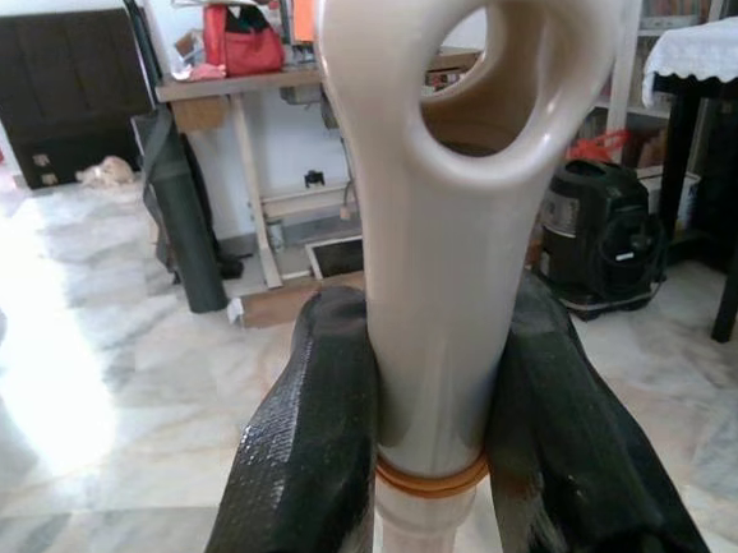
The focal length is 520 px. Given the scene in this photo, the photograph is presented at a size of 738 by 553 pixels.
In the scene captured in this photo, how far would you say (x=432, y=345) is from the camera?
69 millimetres

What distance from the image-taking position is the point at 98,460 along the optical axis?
116.3 cm

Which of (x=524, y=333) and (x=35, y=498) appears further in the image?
(x=35, y=498)

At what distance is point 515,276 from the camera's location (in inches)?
2.65

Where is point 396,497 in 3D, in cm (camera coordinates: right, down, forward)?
(0.5, 3.9, 9.3)

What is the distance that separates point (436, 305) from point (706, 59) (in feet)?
5.052

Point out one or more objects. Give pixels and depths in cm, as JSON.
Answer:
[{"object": "cream plastic brush handle", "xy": [453, 230], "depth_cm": 6.0}]

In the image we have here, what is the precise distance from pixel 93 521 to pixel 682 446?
1.175 metres

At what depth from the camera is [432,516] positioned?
0.098m

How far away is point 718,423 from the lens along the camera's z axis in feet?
3.493

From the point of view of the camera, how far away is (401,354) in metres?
0.072

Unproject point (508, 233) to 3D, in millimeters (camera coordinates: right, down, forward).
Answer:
(17, -5, 62)

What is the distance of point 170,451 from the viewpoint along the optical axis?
1.167 meters

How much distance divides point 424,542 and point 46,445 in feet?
4.553

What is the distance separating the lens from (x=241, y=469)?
0.207 ft

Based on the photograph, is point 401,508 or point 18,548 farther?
point 18,548

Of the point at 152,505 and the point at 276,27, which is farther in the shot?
the point at 276,27

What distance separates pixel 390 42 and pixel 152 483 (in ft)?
3.984
